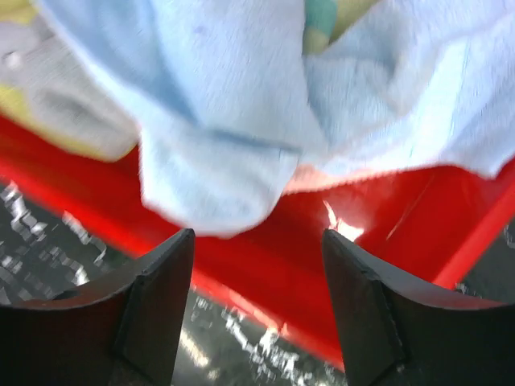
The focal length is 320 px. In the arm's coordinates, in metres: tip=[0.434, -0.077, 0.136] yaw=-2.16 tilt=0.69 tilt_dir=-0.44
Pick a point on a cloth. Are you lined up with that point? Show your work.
Cloth: at (49, 94)
Where the gripper would land if lowered straight down: (270, 206)
Gap right in the picture ≈ -0.133 m
Gap up in the picture ≈ 0.073 m
Picture right, in the arm's axes = (cos(yaw), sin(yaw)) = (cos(-2.16), sin(-2.16)) = (-0.556, -0.831)
Picture up, in the arm's axes = (-sin(yaw), cos(yaw)) = (0.831, -0.556)
Move = gap right × picture right + gap up × picture up = -0.133 × (-0.556, -0.831) + 0.073 × (0.831, -0.556) = (0.135, 0.070) m
New position = tip + move = (0.434, -0.077) + (0.135, 0.070) = (0.569, -0.007) m
Distance to move = √(0.135² + 0.070²) = 0.152 m
Lined up (within 0.02 m)? 0.152 ≥ 0.02, so no
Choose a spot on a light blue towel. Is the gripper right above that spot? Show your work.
Light blue towel: at (412, 92)
Where the gripper would land if lowered straight down: (270, 206)
Gap right in the picture ≈ 0.072 m
Gap up in the picture ≈ 0.067 m
Picture right, in the arm's axes = (cos(yaw), sin(yaw)) = (cos(-2.16), sin(-2.16)) = (-0.556, -0.831)
Picture up, in the arm's axes = (-sin(yaw), cos(yaw)) = (0.831, -0.556)
Move = gap right × picture right + gap up × picture up = 0.072 × (-0.556, -0.831) + 0.067 × (0.831, -0.556) = (0.016, -0.097) m
New position = tip + move = (0.434, -0.077) + (0.016, -0.097) = (0.450, -0.174) m
Distance to move = √(0.016² + (-0.097)²) = 0.098 m
Lined up (within 0.02 m)? 0.098 ≥ 0.02, so no
